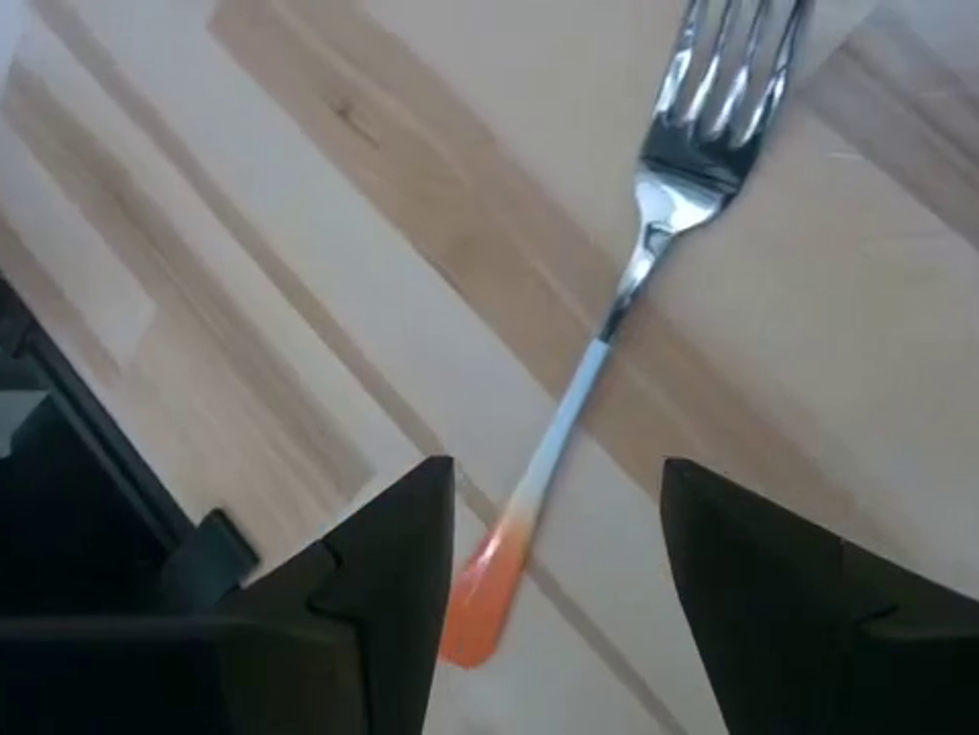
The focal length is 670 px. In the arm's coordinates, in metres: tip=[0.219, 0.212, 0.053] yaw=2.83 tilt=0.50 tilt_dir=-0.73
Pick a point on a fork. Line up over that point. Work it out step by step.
Fork: at (702, 145)
Going straight down, the gripper lands at: (649, 411)
Error right in the image ≈ 0.010 m
Error up in the image ≈ 0.061 m
Image right, in the arm's axes = (cos(yaw), sin(yaw)) = (cos(2.83), sin(2.83)) = (-0.952, 0.307)
Image up, in the arm's axes = (-sin(yaw), cos(yaw)) = (-0.307, -0.952)
Move = error right × image right + error up × image up = 0.010 × (-0.952, 0.307) + 0.061 × (-0.307, -0.952) = (-0.028, -0.055) m
Target = tip + move = (0.219, 0.212) + (-0.028, -0.055) = (0.191, 0.157) m
Distance to move = √((-0.028)² + (-0.055)²) = 0.062 m
Lined up before the move (within 0.02 m)? 0.062 ≥ 0.02, so no
